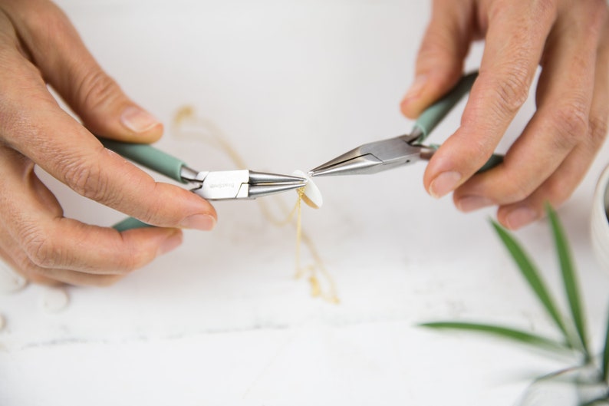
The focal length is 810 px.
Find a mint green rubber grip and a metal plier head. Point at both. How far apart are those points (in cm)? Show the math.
Mint green rubber grip: at (148, 157), depth ≈ 36.7 cm
Metal plier head: at (238, 183), depth ≈ 34.2 cm
Offset in the image plane ≈ 4.5 cm
Depth offset = 36.7 - 34.2 = 2.5 cm
Straight-line distance = √(offset in the image plane² + depth offset²) = √(4.5² + 2.5²) = 5.1 cm
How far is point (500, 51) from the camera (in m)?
0.358
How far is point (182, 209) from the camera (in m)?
0.344
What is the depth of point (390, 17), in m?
0.500
